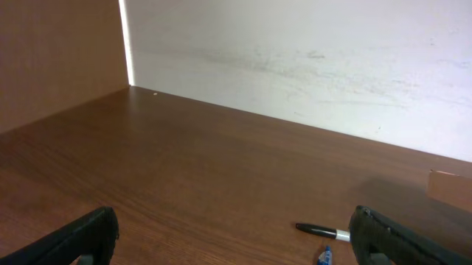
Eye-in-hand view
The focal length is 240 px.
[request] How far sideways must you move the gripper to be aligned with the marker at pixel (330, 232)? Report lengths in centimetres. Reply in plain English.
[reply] The side offset from the fingertips to the marker at pixel (330, 232) works out to 12.1 cm to the right.
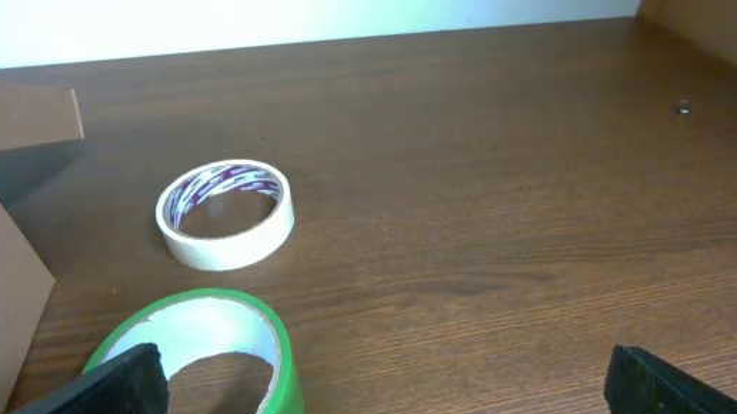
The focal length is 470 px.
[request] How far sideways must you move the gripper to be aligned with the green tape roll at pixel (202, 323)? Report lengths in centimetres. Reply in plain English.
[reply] The side offset from the fingertips to the green tape roll at pixel (202, 323) works out to 9.7 cm to the left.
